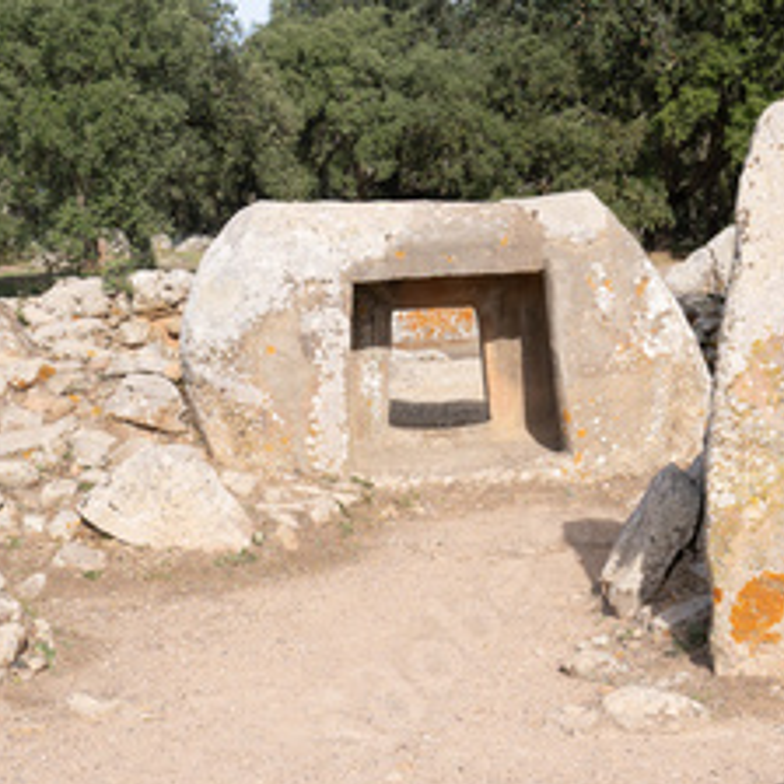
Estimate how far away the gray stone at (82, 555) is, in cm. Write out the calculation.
Opposite edges: (54, 552), (107, 564)
Actual size ≈ 35.8 cm
Size in pixels = √((107 - 54)² + (564 - 552)²) = 54 px
Focal length ≈ 1370 px
Depth = focal length · actual size / size in pixels = 1370 · 35.8 / 54 = 908.3 cm
